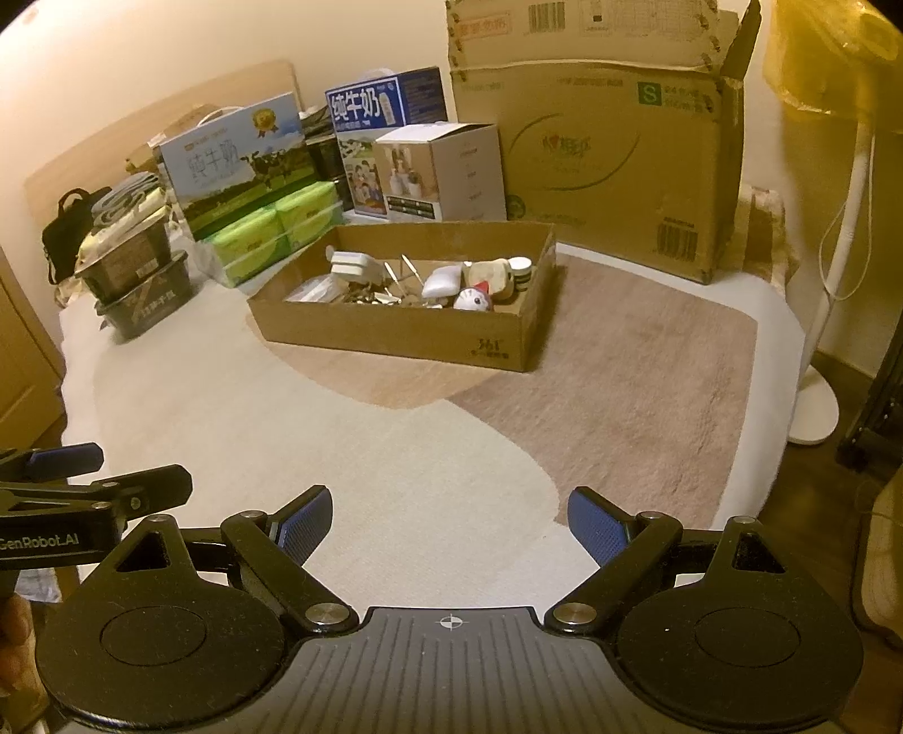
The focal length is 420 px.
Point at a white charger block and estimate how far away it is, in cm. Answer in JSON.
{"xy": [350, 264], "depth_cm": 51.9}
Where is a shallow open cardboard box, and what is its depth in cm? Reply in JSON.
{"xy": [395, 333], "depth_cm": 42.5}
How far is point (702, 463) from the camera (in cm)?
29.6
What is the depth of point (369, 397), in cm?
41.0
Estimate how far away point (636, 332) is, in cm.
42.6
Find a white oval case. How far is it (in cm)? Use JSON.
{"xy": [443, 281], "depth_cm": 43.8}
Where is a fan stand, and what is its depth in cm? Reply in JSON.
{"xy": [813, 407], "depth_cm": 81.1}
